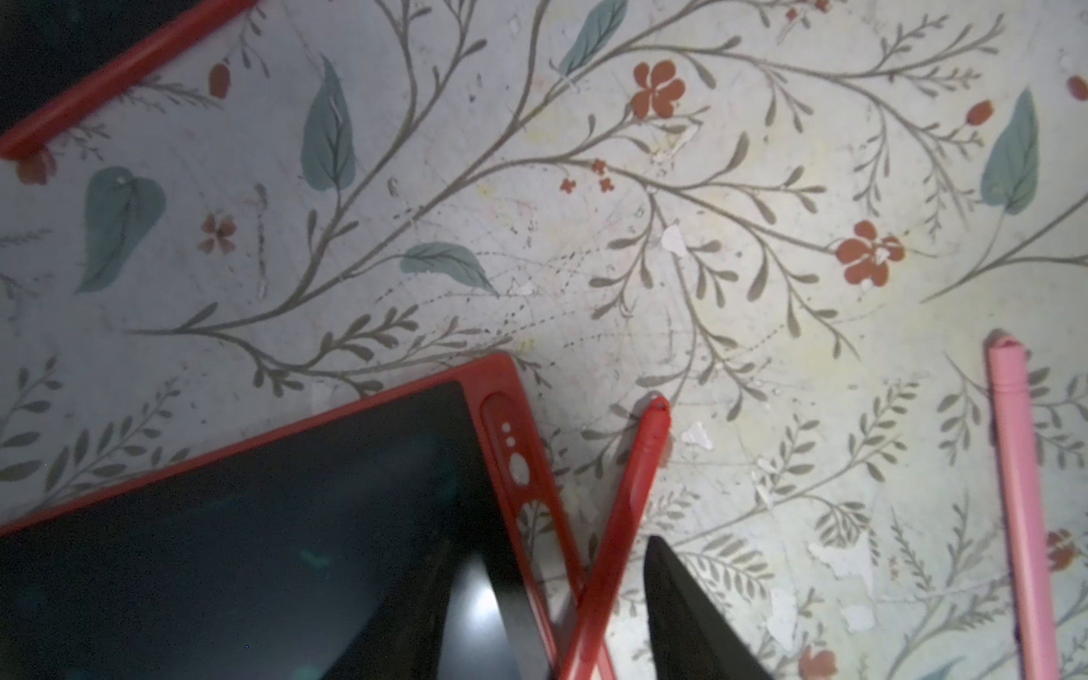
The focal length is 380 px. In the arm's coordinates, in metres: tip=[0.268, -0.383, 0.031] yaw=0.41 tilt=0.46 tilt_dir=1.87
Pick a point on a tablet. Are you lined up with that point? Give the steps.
Tablet: at (224, 570)
Where the gripper would land: (541, 528)
Error right in the picture ≈ -0.085 m
Error up in the picture ≈ -0.008 m
Picture right, in the arm's axes = (cos(yaw), sin(yaw)) = (cos(0.41), sin(0.41)) = (0.917, 0.399)
Picture up, in the arm's axes = (-sin(yaw), cos(yaw)) = (-0.399, 0.917)
Move = error right × picture right + error up × picture up = -0.085 × (0.917, 0.399) + (-0.008) × (-0.399, 0.917) = (-0.075, -0.041) m
New position = tip + move = (0.268, -0.383) + (-0.075, -0.041) = (0.193, -0.424) m
Length of the move = √((-0.075)² + (-0.041)²) = 0.085 m
Lined up (within 0.02 m)? 0.085 ≥ 0.02, so no
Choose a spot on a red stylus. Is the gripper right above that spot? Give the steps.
Red stylus: at (621, 530)
Where the gripper would land: (541, 528)
Error right in the picture ≈ 0.022 m
Error up in the picture ≈ -0.001 m
Picture right, in the arm's axes = (cos(yaw), sin(yaw)) = (cos(0.41), sin(0.41)) = (0.917, 0.399)
Picture up, in the arm's axes = (-sin(yaw), cos(yaw)) = (-0.399, 0.917)
Move = error right × picture right + error up × picture up = 0.022 × (0.917, 0.399) + (-0.001) × (-0.399, 0.917) = (0.021, 0.008) m
New position = tip + move = (0.268, -0.383) + (0.021, 0.008) = (0.289, -0.375) m
Length of the move = √(0.021² + 0.008²) = 0.022 m
Lined up (within 0.02 m)? 0.022 ≥ 0.02, so no
